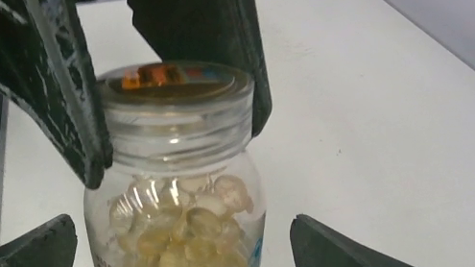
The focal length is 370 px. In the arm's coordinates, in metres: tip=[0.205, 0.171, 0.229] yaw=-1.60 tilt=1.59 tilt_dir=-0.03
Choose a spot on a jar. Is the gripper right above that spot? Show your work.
Jar: pixel (174, 213)
Where the gripper would land: (184, 222)
Gap right in the picture ≈ -0.001 m
Gap up in the picture ≈ -0.034 m (as if seen from straight overhead; perspective puts the point's pixel above the landing spot)
Picture right, in the arm's axes = (cos(yaw), sin(yaw)) = (cos(-1.60), sin(-1.60)) = (-0.029, -1.000)
Picture up, in the arm's axes = (-sin(yaw), cos(yaw)) = (1.000, -0.029)
Move = gap right · picture right + gap up · picture up = -0.001 · (-0.029, -1.000) + (-0.034) · (1.000, -0.029) = (-0.034, 0.002) m
Target = tip + move = (0.205, 0.171) + (-0.034, 0.002) = (0.171, 0.173) m
Length of the move = √((-0.034)² + 0.002²) = 0.034 m
Lined up (within 0.02 m)? 0.034 ≥ 0.02, so no
